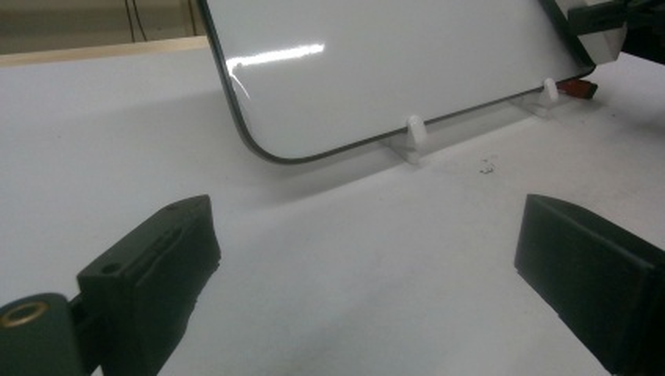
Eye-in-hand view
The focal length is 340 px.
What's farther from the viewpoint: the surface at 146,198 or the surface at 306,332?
the surface at 146,198
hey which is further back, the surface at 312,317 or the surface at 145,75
the surface at 145,75
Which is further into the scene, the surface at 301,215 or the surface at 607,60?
the surface at 607,60
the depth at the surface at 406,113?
24.2 centimetres
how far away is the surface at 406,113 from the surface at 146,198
18.2 centimetres
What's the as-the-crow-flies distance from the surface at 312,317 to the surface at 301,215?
6.7 centimetres
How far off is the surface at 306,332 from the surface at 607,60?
38.1 centimetres
